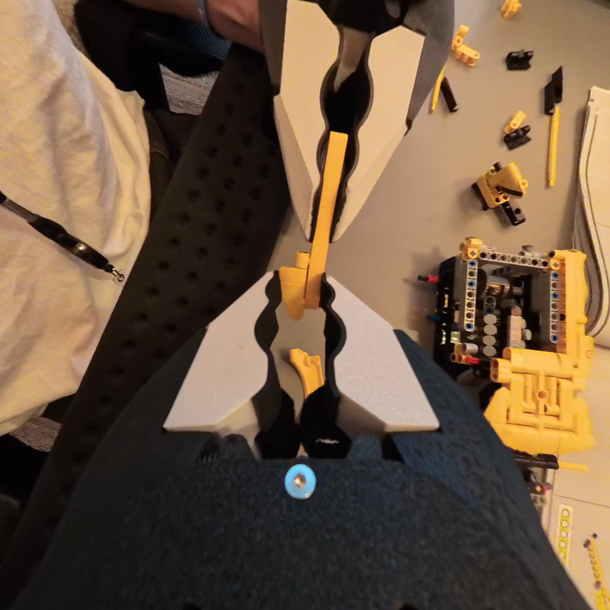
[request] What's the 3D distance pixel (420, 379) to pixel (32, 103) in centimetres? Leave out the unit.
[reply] 24.6
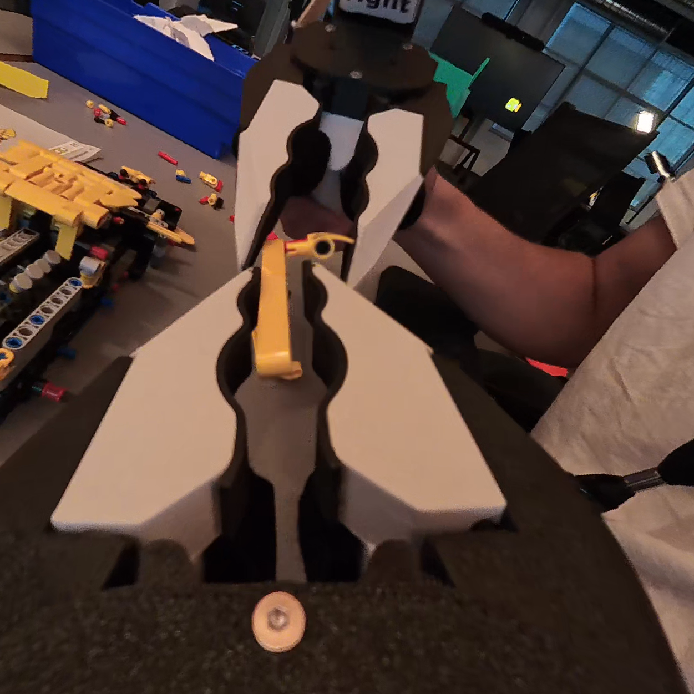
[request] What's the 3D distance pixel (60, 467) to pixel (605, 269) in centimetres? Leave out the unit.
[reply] 43.8
